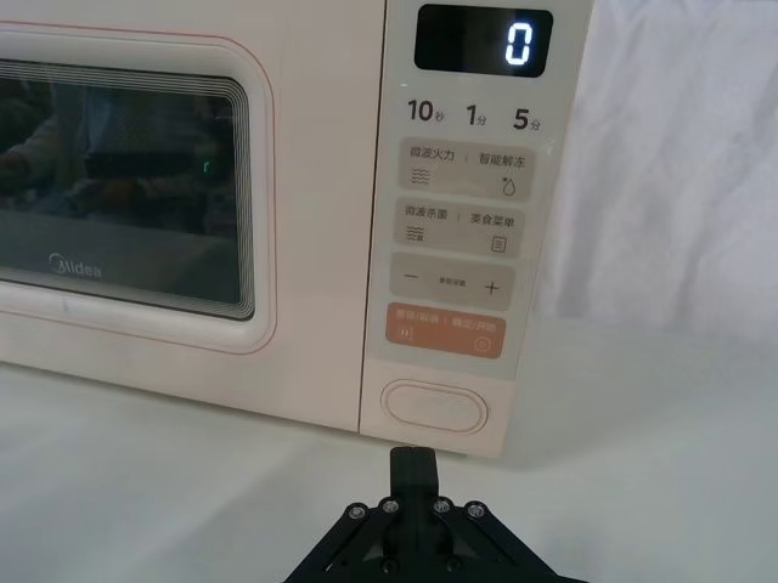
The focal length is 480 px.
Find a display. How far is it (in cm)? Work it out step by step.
Pixel: (483, 41)
Edge pixels: (415, 36), (549, 44)
Apparent size = √((549 - 415)² + (44 - 36)²) = 134 px
Physical size ≈ 5.3 cm
Depth = focal length · physical size / apparent size = 480 · 5.3 / 134 = 19.0 cm
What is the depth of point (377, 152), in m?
0.215
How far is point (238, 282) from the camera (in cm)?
26.2
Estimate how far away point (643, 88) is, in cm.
46.5
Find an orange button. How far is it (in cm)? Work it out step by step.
Pixel: (446, 332)
Edge pixels: (387, 321), (503, 339)
Apparent size = √((503 - 387)² + (339 - 321)²) = 117 px
Physical size ≈ 5.9 cm
Depth = focal length · physical size / apparent size = 480 · 5.9 / 117 = 24.2 cm
